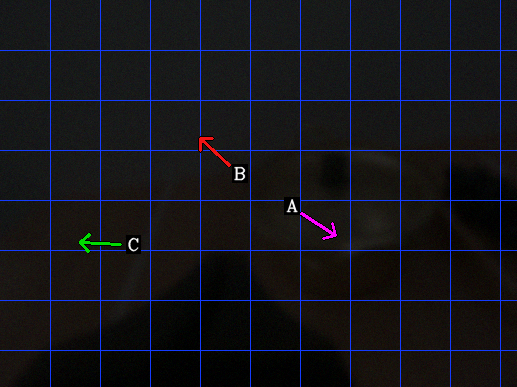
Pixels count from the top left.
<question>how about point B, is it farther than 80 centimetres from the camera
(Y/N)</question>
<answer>N</answer>
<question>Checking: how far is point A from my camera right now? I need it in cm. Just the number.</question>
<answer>23.3</answer>
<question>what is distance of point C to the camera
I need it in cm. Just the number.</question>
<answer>39.1</answer>
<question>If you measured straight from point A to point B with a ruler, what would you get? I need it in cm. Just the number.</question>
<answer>30.2</answer>
